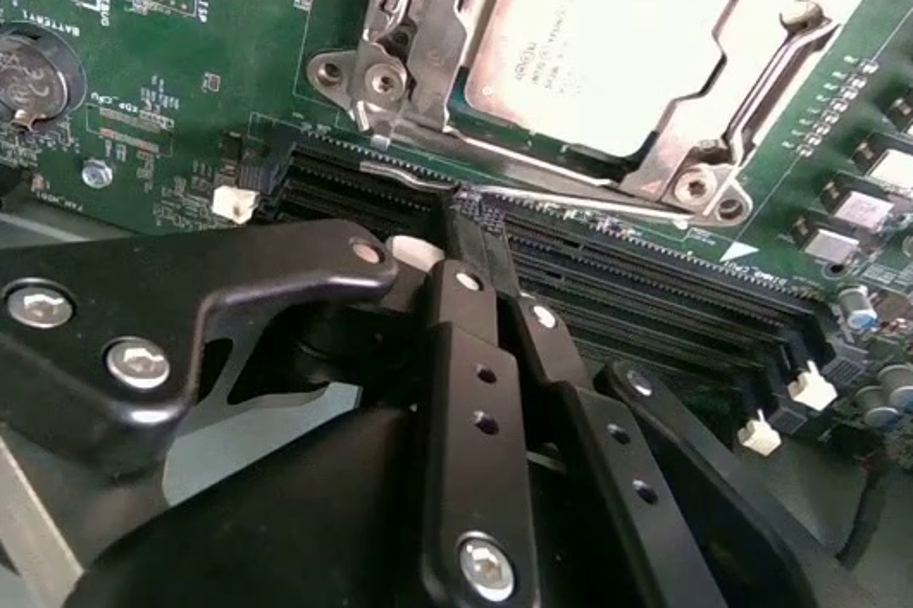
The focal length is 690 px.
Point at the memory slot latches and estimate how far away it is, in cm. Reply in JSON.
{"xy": [805, 379], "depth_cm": 16.0}
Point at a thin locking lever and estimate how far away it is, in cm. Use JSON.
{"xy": [772, 81], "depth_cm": 13.0}
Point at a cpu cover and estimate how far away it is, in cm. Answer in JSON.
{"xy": [791, 35], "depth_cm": 12.6}
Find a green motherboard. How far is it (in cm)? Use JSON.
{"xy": [154, 52], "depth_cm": 15.1}
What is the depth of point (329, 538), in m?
0.069
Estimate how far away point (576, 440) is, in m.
0.095
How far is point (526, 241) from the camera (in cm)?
16.6
